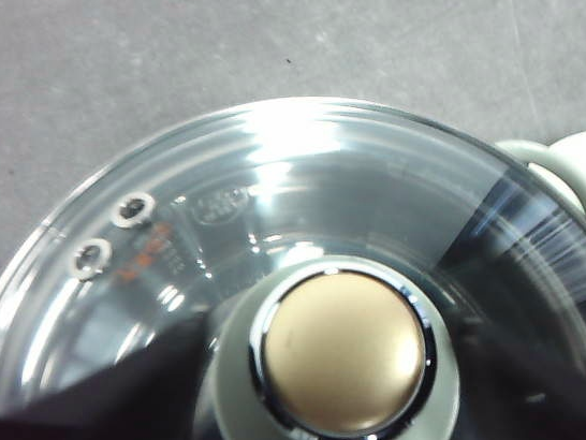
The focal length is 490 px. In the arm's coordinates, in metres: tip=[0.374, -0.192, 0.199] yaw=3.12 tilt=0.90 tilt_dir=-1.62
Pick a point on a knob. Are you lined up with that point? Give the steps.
Knob: pixel (345, 357)
Going straight down, the gripper lands at: (330, 322)
Error right in the image ≈ 0.000 m
Error up in the image ≈ -0.023 m
Image right, in the arm's axes = (cos(yaw), sin(yaw)) = (cos(3.12), sin(3.12)) = (-1.000, 0.022)
Image up, in the arm's axes = (-sin(yaw), cos(yaw)) = (-0.022, -1.000)
Move = error right × image right + error up × image up = 0.000 × (-1.000, 0.022) + (-0.023) × (-0.022, -1.000) = (0.001, 0.023) m
Target = tip + move = (0.374, -0.192) + (0.001, 0.023) = (0.375, -0.169) m
Length of the move = √(0.001² + 0.023²) = 0.023 m
Lined up (within 0.02 m)? 0.023 ≥ 0.02, so no
